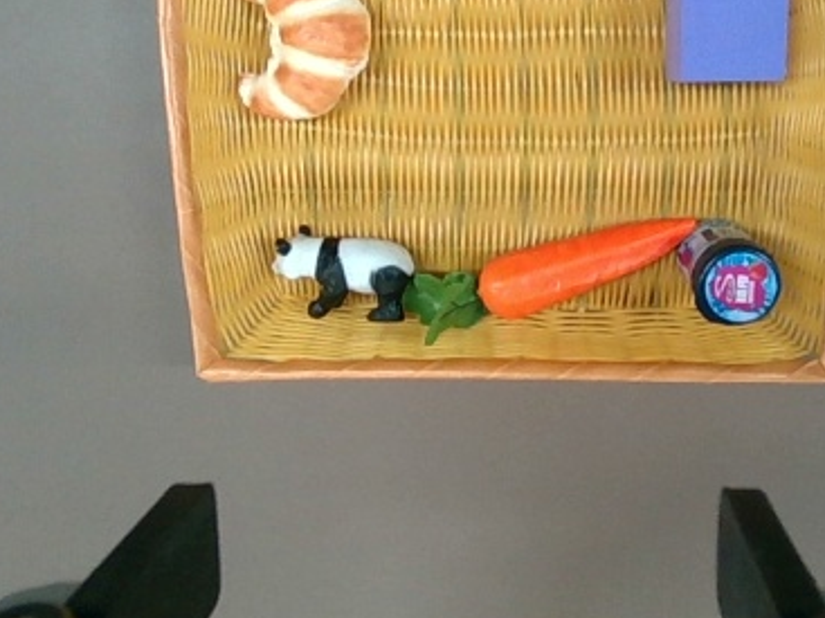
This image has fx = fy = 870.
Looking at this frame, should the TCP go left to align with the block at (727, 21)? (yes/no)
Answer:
no
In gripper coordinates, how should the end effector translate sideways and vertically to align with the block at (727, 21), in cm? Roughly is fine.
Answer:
13 centimetres to the right and 14 centimetres up
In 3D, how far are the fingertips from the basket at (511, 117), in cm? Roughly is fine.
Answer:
42 centimetres
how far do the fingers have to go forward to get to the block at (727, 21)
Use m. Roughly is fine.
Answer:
0.34 metres
